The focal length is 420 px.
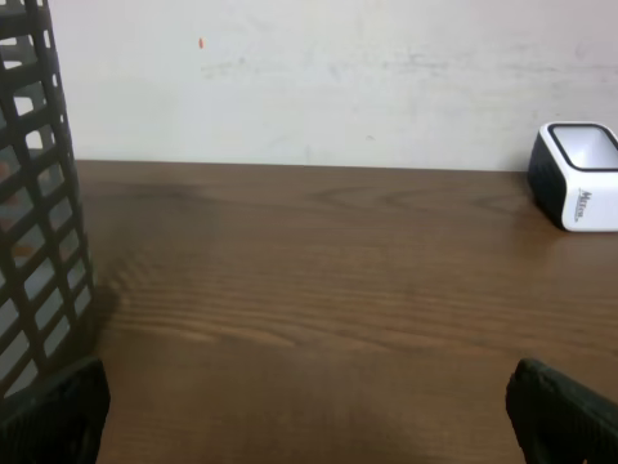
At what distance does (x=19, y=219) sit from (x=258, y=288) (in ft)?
0.664

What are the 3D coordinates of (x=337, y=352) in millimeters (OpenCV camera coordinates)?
(22, 91, 315)

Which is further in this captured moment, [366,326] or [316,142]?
[316,142]

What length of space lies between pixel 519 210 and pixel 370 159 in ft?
0.675

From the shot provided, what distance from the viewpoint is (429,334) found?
33.1 cm

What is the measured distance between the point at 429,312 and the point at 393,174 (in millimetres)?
283

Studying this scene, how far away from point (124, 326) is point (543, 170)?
47.2 centimetres

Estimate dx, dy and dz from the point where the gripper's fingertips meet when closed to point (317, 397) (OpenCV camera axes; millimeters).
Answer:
(7, 77, 186)

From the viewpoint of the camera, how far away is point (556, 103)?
53.8 centimetres

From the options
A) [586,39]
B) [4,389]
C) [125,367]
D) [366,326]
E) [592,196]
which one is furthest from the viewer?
[586,39]

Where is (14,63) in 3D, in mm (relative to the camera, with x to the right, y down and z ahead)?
(-155, -89, 217)

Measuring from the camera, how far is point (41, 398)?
0.073 meters

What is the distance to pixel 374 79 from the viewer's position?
0.536 m

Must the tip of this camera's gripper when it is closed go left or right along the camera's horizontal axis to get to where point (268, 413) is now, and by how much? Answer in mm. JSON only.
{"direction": "left", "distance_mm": 25}

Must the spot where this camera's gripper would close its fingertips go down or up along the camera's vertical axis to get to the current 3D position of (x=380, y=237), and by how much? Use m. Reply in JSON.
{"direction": "up", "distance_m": 0.028}

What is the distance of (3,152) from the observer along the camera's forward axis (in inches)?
8.28

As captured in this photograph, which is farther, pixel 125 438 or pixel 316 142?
pixel 316 142

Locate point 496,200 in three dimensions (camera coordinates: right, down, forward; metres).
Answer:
(0.236, -0.040, 0.526)

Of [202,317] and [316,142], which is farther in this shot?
[316,142]

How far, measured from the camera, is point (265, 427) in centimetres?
26.2

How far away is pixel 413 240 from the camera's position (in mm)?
448

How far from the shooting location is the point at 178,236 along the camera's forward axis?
45.5cm

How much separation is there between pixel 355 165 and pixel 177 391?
40.9 cm

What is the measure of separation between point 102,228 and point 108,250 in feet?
0.170

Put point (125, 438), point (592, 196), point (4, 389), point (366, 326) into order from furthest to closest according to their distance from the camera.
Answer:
1. point (592, 196)
2. point (366, 326)
3. point (125, 438)
4. point (4, 389)

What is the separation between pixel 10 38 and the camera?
0.202 meters

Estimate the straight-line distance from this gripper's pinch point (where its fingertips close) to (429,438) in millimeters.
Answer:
200
